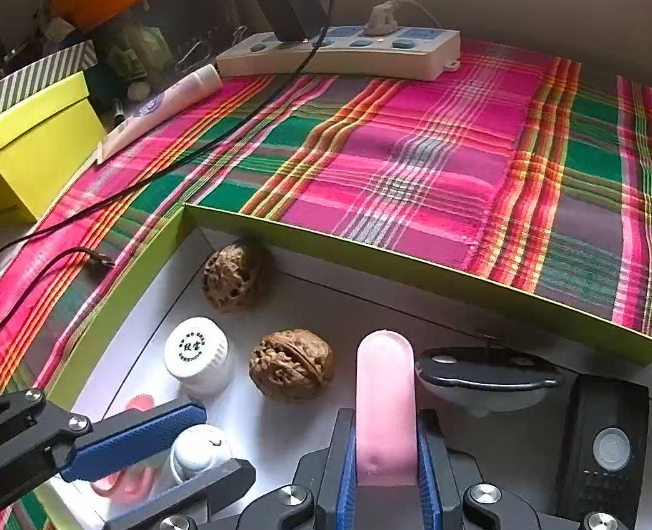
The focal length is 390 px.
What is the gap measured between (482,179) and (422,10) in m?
0.264

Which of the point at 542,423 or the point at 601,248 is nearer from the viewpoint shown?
the point at 542,423

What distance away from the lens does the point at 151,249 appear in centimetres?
16.4

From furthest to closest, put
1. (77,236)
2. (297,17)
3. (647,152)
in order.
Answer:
(297,17) → (77,236) → (647,152)

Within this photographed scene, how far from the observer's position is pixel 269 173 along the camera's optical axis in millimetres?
233

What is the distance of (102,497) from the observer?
0.420ft

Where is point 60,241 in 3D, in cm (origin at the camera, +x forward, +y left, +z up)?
(27.5, 23.0, 3.0)

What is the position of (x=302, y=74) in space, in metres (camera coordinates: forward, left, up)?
(0.334, 0.027, 0.181)

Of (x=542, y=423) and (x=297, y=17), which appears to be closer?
(x=542, y=423)

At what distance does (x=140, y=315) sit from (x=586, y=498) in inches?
7.40

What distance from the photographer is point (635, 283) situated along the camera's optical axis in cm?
12.7

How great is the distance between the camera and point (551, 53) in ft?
1.034

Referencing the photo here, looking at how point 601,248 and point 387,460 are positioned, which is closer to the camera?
point 387,460

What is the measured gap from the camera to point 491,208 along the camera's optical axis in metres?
0.172

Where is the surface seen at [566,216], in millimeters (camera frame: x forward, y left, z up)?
(160, -115, 28)

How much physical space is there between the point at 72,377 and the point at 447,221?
0.184 meters

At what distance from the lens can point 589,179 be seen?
17.6 cm

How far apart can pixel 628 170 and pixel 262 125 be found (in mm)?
254

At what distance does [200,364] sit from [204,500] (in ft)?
0.172

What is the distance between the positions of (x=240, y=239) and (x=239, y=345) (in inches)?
1.77

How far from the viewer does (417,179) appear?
197 millimetres

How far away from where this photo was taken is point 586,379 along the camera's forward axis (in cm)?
9.4

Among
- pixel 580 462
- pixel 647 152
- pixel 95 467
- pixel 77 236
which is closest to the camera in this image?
pixel 580 462
